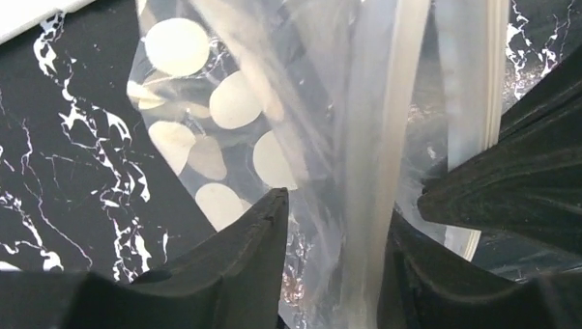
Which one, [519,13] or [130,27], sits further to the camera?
[130,27]

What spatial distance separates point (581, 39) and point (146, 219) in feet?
1.201

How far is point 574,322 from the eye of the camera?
0.097ft

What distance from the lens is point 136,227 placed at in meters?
0.373

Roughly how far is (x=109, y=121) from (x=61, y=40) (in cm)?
6.9

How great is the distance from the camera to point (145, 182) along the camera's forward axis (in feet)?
1.175

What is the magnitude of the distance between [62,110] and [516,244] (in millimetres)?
384

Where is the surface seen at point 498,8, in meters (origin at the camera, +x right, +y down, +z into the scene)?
(0.052, -0.039, 0.099)

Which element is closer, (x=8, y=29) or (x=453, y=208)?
(x=453, y=208)

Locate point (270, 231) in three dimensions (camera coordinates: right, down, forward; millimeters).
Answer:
(-5, 17, 112)

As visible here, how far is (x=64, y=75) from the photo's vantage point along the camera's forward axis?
33.8 centimetres

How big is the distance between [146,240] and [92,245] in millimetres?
51

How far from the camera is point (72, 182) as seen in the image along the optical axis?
368mm

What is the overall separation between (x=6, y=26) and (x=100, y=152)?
0.109 metres

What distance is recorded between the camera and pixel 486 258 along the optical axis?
33.8 centimetres

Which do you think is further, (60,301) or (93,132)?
(93,132)

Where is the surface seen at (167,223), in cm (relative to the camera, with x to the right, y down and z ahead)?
(-10.3, 5.0, 36.8)

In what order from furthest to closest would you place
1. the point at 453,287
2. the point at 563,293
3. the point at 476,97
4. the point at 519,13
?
the point at 519,13, the point at 476,97, the point at 453,287, the point at 563,293

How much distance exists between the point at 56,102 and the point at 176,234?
0.467ft

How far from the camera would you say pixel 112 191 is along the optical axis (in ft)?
1.198

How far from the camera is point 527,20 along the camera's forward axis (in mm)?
274

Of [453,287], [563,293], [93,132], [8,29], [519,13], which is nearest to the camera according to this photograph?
[563,293]

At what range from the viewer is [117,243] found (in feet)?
1.252
